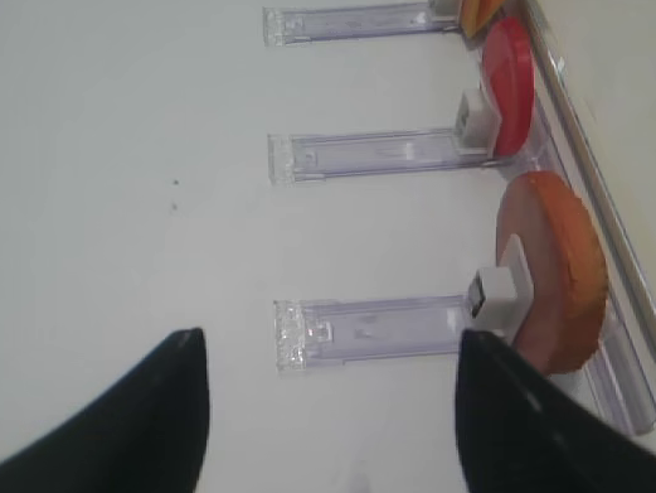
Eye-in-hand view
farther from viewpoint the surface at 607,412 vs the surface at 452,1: The surface at 452,1.
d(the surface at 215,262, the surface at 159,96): 6 inches.
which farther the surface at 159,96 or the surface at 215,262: The surface at 159,96.
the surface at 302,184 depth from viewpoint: 16 inches.
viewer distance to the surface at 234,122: 17 inches.
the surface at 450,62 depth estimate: 18 inches.
